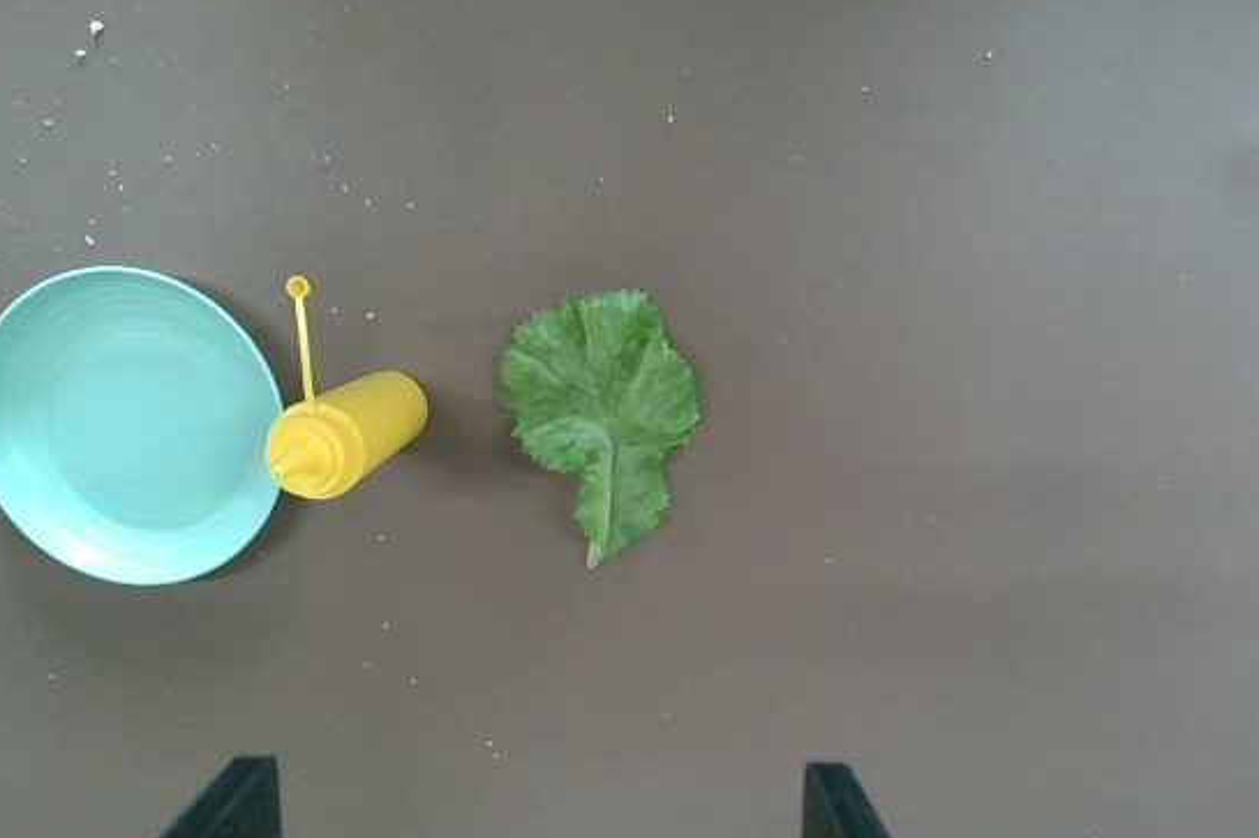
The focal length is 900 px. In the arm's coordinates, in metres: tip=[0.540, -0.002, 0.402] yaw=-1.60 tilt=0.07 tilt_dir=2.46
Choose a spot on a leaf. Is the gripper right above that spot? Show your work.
Leaf: pixel (594, 386)
Where the gripper would land: (611, 449)
Gap right in the image ≈ -0.010 m
Gap up in the image ≈ 0.038 m
Image right, in the arm's axes = (cos(yaw), sin(yaw)) = (cos(-1.60), sin(-1.60)) = (-0.029, -1.000)
Image up, in the arm's axes = (-sin(yaw), cos(yaw)) = (1.000, -0.029)
Move = gap right * image right + gap up * image up = -0.010 * (-0.029, -1.000) + 0.038 * (1.000, -0.029) = (0.038, 0.009) m
Goal = tip + move = (0.540, -0.002) + (0.038, 0.009) = (0.578, 0.007) m
Distance to move = sqrt(0.038^2 + 0.009^2) = 0.039 m
Lined up (within 0.02 m)? 0.039 >= 0.02, so no
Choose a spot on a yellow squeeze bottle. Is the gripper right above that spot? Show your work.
Yellow squeeze bottle: pixel (333, 437)
Where the gripper would land: (611, 449)
Gap right in the image ≈ -0.125 m
Gap up in the image ≈ 0.027 m
Image right, in the arm's axes = (cos(yaw), sin(yaw)) = (cos(-1.60), sin(-1.60)) = (-0.029, -1.000)
Image up, in the arm's axes = (-sin(yaw), cos(yaw)) = (1.000, -0.029)
Move = gap right * image right + gap up * image up = -0.125 * (-0.029, -1.000) + 0.027 * (1.000, -0.029) = (0.031, 0.124) m
Goal = tip + move = (0.540, -0.002) + (0.031, 0.124) = (0.571, 0.122) m
Distance to move = sqrt(0.031^2 + 0.124^2) = 0.128 m
Lined up (within 0.02 m)? 0.128 >= 0.02, so no
